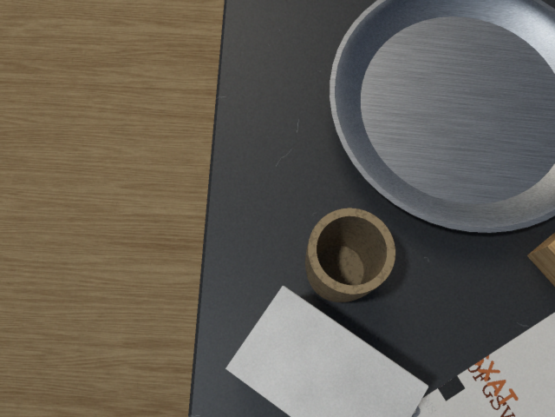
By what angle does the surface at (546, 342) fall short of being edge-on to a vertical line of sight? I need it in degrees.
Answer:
90°.
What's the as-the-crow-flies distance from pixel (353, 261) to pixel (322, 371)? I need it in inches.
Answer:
3.4 inches.
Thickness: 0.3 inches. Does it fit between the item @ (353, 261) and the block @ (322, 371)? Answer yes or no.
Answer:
Yes.
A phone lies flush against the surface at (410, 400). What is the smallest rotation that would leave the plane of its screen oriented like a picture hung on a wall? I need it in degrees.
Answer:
90°.
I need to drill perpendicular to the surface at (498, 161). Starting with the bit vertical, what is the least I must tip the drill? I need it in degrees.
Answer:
0°.
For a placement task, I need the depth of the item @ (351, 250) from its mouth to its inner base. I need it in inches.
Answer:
2.1 inches.
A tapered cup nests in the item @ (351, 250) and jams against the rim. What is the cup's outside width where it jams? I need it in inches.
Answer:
1.3 inches.
